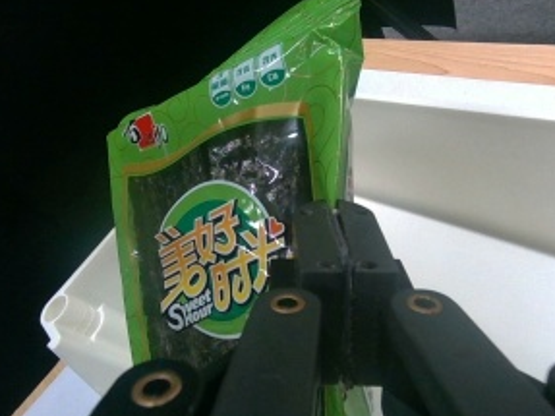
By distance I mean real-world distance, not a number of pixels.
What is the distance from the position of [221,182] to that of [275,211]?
2.3 centimetres

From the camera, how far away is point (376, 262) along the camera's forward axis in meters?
0.081

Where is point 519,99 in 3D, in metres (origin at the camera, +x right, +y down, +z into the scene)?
(0.166, -0.075, 0.281)

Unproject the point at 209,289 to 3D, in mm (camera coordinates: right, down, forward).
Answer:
(-21, 26, 133)

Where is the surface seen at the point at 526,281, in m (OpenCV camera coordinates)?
(0.121, 0.036, 0.197)

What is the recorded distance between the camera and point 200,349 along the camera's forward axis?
134 millimetres

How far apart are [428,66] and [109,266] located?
299mm

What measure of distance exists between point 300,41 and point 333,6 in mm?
14

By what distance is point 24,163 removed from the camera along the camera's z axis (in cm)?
90.1

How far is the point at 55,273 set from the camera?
1.005 metres

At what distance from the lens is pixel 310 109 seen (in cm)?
11.6

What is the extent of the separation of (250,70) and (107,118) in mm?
938

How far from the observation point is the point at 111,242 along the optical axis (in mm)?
252

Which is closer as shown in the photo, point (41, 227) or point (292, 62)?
point (292, 62)

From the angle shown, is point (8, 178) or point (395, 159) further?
point (8, 178)

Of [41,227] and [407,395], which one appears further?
[41,227]

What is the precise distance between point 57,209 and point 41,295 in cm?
20.8

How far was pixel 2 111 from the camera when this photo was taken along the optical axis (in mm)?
848

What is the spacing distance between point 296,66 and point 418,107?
97mm

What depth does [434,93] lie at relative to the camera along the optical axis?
32.5cm

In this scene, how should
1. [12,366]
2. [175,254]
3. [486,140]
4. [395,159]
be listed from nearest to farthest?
[175,254]
[486,140]
[395,159]
[12,366]

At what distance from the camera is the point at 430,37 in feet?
3.979

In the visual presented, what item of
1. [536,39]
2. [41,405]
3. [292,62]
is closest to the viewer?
[292,62]
